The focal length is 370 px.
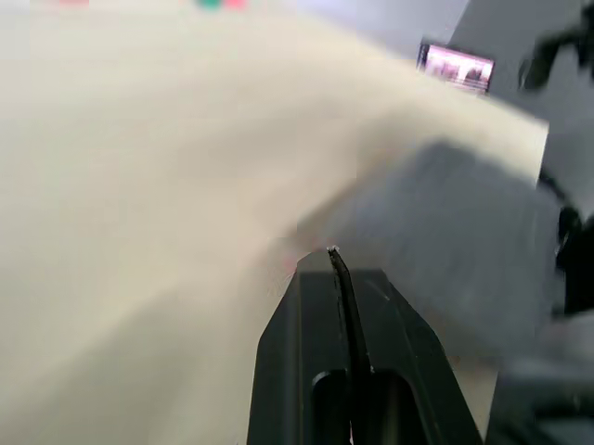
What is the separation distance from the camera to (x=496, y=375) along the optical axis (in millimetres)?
164

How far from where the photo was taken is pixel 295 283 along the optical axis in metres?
0.075

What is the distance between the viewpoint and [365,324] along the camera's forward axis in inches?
2.53

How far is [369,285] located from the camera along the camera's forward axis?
0.074 metres

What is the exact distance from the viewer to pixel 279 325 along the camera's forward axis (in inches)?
2.64

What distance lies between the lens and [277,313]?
0.070m

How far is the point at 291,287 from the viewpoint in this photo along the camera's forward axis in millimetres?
74

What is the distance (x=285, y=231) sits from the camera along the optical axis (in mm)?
213

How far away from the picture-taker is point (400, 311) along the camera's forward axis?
68 millimetres
